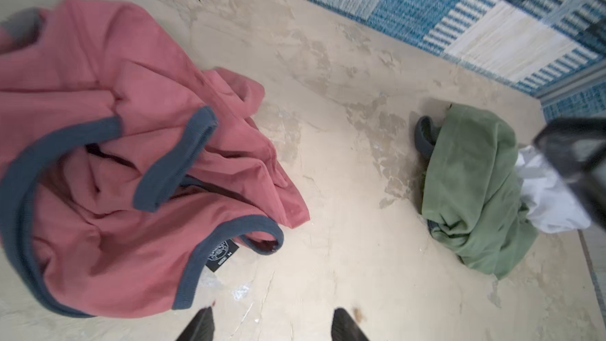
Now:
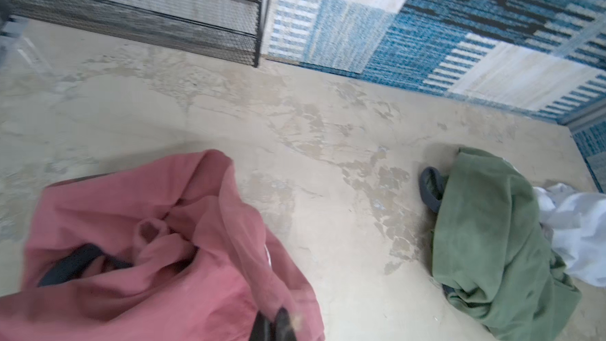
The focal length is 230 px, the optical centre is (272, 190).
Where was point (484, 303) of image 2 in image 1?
[463, 234]
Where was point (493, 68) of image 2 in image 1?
[488, 30]
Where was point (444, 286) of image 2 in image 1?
[429, 222]
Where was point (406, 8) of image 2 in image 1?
out of view
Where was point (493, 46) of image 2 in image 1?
[493, 4]
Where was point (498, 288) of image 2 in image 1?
[477, 221]
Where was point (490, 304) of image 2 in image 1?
[468, 235]
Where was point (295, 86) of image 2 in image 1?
[303, 20]
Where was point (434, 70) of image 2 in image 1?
[436, 26]
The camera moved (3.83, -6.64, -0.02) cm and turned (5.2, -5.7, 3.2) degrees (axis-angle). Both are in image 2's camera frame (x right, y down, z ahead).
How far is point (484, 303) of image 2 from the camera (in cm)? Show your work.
Match in image 1: (463, 234)
Lens distortion: small, but non-square pixels can throw off triangulation
Depth ≈ 30.5 cm
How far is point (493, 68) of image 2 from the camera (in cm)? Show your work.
Match in image 1: (488, 30)
Lens distortion: small, but non-square pixels can throw off triangulation
Depth ≈ 45.9 cm
